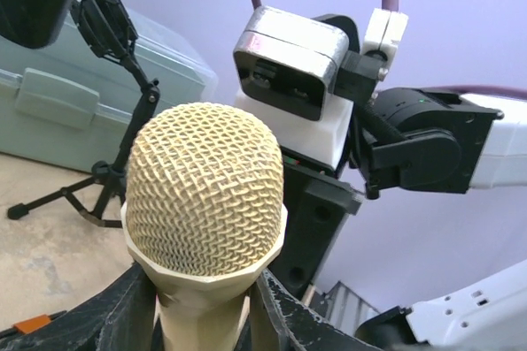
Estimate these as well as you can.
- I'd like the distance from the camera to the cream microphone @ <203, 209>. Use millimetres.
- Relative to the camera, the cream microphone @ <203, 209> sits at a depth of 93 millimeters.
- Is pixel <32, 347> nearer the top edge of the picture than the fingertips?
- No.
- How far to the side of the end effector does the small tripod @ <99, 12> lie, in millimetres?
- I need to move sideways to line up with the small tripod @ <99, 12>, and the move is 101 millimeters left.
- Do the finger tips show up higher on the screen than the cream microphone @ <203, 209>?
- No.
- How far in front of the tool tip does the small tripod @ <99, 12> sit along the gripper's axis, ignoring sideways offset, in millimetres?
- Along the tool axis, the small tripod @ <99, 12> sits beyond the tool tip by 268 millimeters.
